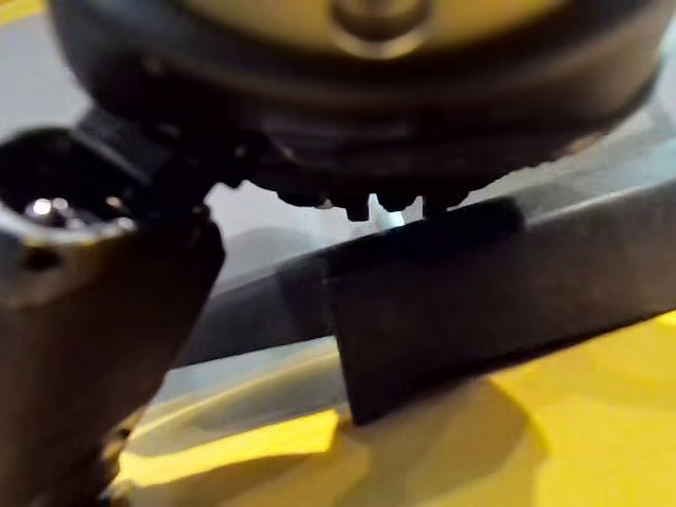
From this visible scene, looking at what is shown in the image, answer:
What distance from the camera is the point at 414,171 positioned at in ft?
0.215

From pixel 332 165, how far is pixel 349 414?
0.078 metres

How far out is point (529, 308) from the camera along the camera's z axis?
0.097 meters

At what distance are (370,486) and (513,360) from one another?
56 mm

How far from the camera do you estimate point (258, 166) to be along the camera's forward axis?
0.217ft

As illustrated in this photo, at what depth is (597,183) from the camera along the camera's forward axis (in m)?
0.095

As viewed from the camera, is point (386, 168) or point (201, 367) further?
point (201, 367)

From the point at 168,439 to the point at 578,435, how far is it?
0.464ft

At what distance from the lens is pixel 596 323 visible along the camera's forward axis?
9.8cm

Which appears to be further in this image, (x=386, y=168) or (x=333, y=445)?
(x=333, y=445)

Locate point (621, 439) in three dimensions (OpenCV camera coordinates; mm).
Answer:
(63, 41, 72)

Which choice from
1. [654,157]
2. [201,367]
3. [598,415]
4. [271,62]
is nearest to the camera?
[271,62]

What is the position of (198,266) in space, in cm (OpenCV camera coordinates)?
(-3.0, 0.1, 6.5)

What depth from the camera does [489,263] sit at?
3.64 inches

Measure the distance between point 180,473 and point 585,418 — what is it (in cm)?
12.3

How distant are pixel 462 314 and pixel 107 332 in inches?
3.45

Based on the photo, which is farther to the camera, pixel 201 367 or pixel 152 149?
pixel 201 367

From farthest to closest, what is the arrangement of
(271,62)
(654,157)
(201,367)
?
(201,367) > (654,157) > (271,62)

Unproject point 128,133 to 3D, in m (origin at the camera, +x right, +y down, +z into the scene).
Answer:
(-0.039, -0.023, 0.057)

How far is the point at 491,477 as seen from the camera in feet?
0.239

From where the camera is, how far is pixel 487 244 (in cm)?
9.0

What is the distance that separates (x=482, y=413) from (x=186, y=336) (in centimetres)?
7.9

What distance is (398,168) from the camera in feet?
0.212
